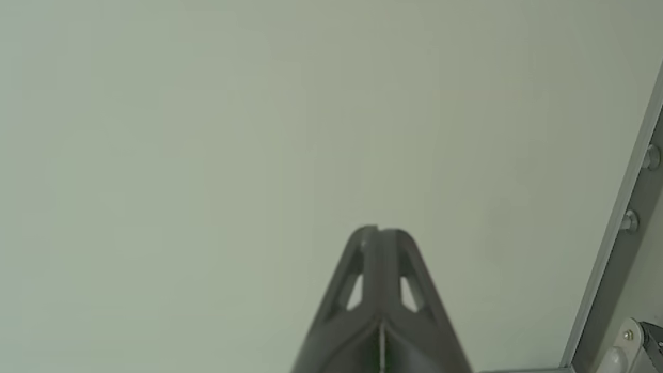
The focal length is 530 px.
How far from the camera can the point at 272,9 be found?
0.598m

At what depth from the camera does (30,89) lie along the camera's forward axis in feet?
2.062

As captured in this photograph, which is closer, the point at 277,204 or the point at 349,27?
the point at 349,27

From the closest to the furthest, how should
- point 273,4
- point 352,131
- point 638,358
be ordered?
point 273,4
point 352,131
point 638,358

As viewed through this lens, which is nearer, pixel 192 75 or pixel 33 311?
pixel 192 75

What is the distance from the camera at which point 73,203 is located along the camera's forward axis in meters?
0.707

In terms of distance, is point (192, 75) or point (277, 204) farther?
point (277, 204)

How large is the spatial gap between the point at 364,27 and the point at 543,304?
1.775ft

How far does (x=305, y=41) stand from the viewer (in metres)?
0.617

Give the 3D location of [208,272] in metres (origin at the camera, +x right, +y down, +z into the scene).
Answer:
(-0.179, 0.126, 0.777)

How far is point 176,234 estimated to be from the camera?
0.742m

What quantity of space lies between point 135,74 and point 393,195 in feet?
1.182

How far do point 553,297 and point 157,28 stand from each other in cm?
70.3

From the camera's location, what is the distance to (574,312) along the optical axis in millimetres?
852

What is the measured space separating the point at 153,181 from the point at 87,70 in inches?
6.19

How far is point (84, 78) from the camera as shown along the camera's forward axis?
2.054 ft

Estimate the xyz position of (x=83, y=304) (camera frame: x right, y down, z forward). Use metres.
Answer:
(-0.367, 0.175, 0.792)

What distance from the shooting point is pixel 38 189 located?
27.27 inches

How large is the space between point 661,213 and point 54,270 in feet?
2.917

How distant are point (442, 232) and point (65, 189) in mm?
515

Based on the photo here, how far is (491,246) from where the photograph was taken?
0.775m

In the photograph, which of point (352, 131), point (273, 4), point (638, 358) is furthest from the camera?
point (638, 358)

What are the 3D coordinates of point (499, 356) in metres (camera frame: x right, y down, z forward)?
(0.296, 0.300, 0.897)
